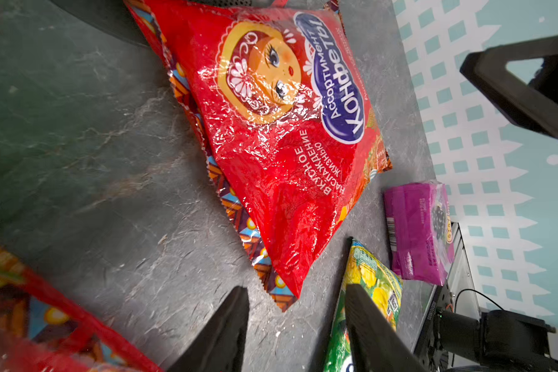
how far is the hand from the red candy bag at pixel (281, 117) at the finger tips roughly 12.7cm
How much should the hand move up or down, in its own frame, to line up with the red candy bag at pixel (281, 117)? up: 5.4cm
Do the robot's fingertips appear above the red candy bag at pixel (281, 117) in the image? no
